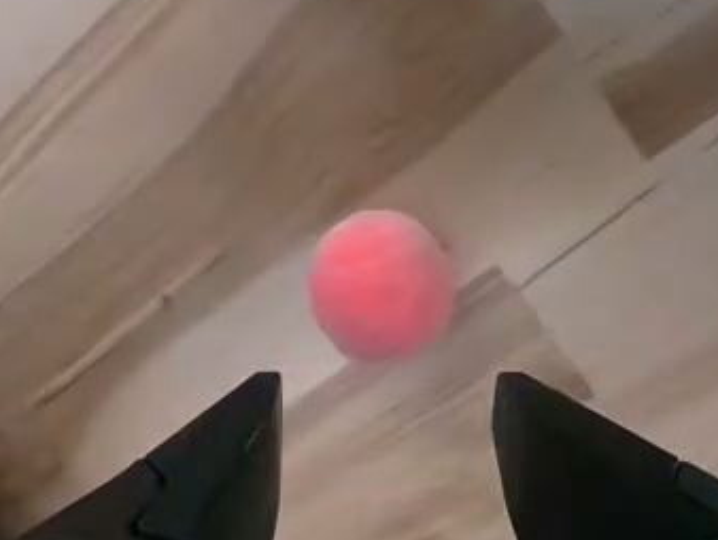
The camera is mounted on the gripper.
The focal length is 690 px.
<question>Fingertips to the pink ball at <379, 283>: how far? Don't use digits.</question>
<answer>six centimetres</answer>
